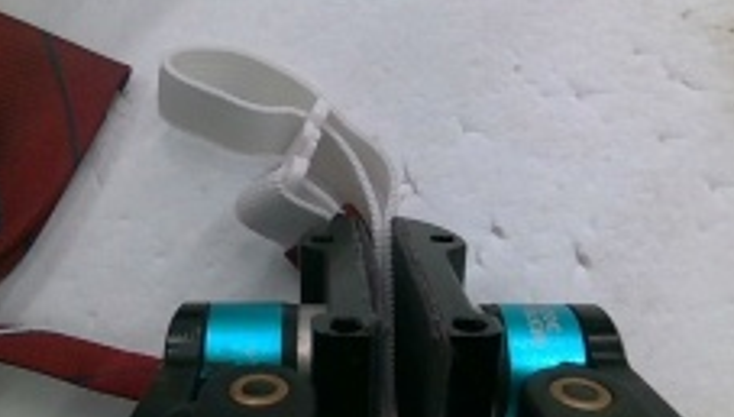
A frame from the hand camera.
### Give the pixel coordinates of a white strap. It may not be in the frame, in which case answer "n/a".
269,124

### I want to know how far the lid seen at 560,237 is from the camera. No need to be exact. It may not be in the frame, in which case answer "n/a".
n/a

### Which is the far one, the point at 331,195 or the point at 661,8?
The point at 661,8 is the more distant one.

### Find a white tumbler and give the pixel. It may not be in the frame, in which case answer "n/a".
n/a

